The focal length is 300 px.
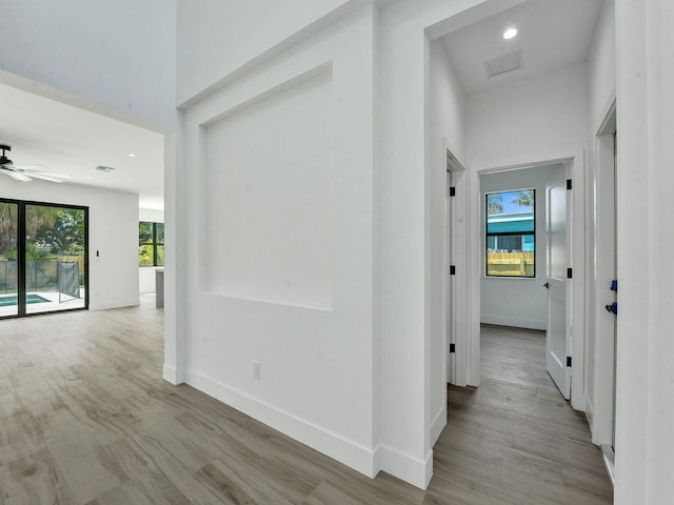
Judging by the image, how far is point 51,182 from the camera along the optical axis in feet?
20.2

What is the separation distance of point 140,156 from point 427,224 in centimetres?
487

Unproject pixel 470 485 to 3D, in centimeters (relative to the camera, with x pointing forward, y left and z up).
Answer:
(160, -72, -125)

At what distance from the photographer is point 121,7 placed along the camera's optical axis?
8.17ft

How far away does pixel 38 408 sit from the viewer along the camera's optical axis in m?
2.40

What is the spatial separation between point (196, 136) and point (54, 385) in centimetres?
272

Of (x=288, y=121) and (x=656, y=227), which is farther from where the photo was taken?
(x=288, y=121)

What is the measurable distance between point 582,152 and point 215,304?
334 cm

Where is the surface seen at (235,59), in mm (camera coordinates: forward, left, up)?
(2301, 785, 1493)

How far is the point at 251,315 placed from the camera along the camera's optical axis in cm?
231

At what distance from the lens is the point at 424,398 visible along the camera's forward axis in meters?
1.59

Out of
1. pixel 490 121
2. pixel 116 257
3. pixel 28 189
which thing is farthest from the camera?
pixel 116 257

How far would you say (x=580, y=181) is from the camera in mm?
2428

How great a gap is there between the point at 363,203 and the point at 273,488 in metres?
1.62

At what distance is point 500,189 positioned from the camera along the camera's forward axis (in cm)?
521

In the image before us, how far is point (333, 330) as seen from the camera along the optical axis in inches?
72.0

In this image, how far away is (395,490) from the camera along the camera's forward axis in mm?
1562

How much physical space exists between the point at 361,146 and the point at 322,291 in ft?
3.09

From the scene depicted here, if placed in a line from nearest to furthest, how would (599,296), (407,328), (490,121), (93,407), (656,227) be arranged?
(656,227)
(407,328)
(599,296)
(93,407)
(490,121)

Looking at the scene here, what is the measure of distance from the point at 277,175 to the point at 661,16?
197 cm

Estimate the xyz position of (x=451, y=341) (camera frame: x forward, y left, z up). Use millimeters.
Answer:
(2918, -1120, -872)

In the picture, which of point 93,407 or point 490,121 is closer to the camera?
point 93,407

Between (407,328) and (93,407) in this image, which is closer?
(407,328)
